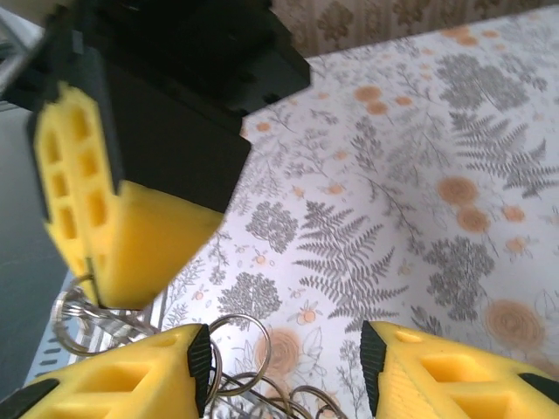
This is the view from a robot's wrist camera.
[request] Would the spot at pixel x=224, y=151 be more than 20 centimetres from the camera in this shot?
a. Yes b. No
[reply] b
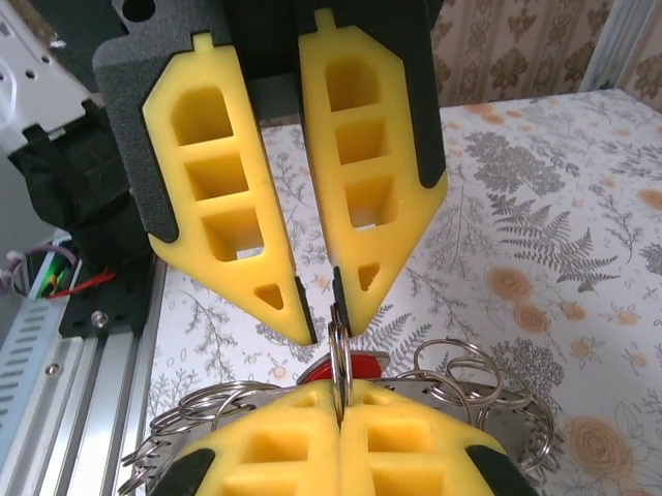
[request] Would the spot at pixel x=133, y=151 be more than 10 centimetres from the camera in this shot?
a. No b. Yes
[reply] a
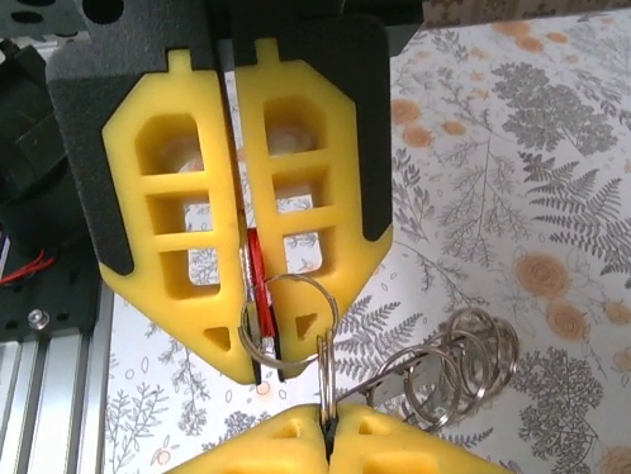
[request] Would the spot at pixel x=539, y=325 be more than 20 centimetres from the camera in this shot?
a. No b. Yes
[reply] b
